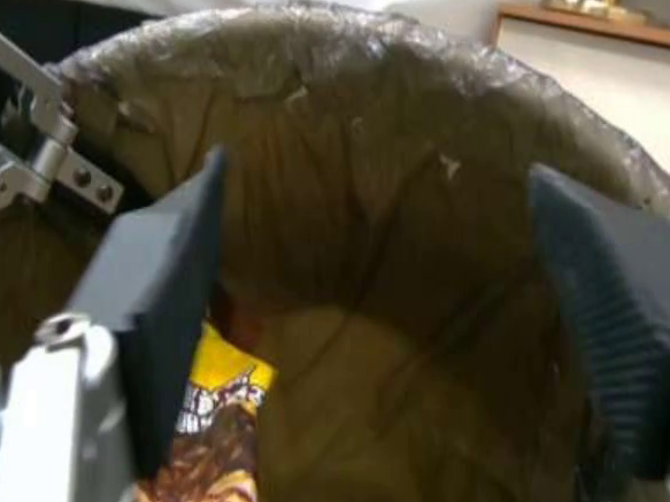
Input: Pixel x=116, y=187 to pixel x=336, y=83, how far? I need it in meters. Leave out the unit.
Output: 0.097
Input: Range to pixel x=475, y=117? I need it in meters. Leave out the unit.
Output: 0.173
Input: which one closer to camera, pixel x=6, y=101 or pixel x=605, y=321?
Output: pixel x=605, y=321
